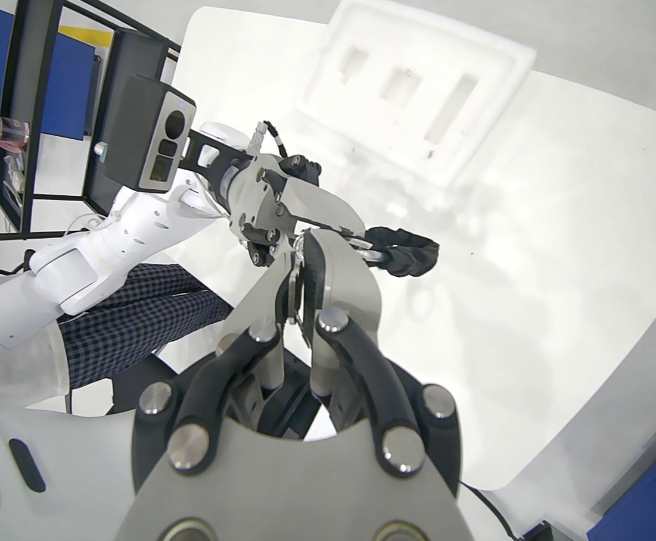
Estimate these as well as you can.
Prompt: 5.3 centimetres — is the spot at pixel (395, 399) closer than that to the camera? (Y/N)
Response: N.

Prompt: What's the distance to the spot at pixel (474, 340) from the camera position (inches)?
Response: 18.3 inches.

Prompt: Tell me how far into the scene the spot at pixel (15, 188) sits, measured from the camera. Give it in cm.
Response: 72.1 centimetres.

